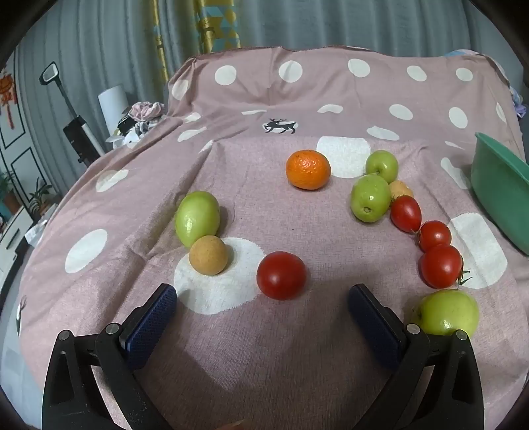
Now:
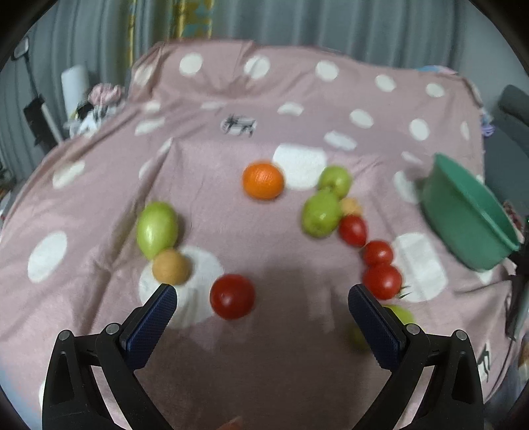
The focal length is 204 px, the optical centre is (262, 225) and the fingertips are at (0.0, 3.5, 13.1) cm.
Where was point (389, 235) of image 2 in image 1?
[443, 217]
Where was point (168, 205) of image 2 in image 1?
[208, 195]
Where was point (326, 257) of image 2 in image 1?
[379, 242]
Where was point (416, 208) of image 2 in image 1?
[467, 192]
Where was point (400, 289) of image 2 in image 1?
[460, 275]
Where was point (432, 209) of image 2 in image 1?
[482, 193]
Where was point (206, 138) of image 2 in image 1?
[247, 136]
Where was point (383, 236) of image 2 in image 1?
[437, 218]
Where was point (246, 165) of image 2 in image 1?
[289, 156]
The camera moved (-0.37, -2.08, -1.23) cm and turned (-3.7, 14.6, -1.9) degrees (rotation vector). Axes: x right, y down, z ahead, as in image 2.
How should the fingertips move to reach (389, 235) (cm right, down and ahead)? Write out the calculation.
Match in image 1: (443, 217)
Lens distortion: large, but it has little effect on this depth
Corrected for the turn = (443, 217) rotated by (3.7, -14.6, 1.9) degrees = (367, 210)
Parallax in y = 210 - 235 = -25 px
Pixels from centre = 210 - 225 = -15 px
Depth = (focal length × move down - pixels from centre × move ahead) / parallax = (204 × (-2.08) - (-15) × (-1.23)) / (-25) = (-424.32 - 18.45) / (-25) = -442.77 / (-25) = 17.7 cm
Right of the camera ≈ 12.8 cm
Down from the camera ≈ 1.0 cm
Offset = (right, down, depth) - fingertips = (12.8, 1.0, 17.7) - (0.0, 3.5, 13.1) = (12.8, -2.5, 4.6) cm
Would the fingertips close on that exact spot? no
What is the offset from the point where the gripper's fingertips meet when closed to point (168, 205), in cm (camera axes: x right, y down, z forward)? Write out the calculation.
Match in image 1: (208, 195)
Lens distortion: small
Corrected for the turn = (208, 195) rotated by (3.7, -14.6, 1.9) degrees = (147, 174)
Parallax in y = 174 - 205 = -31 px
Pixels from centre = 174 - 225 = -51 px
Depth = (focal length × move down - pixels from centre × move ahead) / parallax = (204 × (-2.08) - (-51) × (-1.23)) / (-31) = (-424.32 - 62.73) / (-31) = -487.05 / (-31) = 15.7 cm
Right of the camera ≈ -7.9 cm
Down from the camera ≈ -1.7 cm
Offset = (right, down, depth) - fingertips = (-7.9, -1.7, 15.7) - (0.0, 3.5, 13.1) = (-7.9, -5.2, 2.6) cm
Would the fingertips close on that exact spot? no
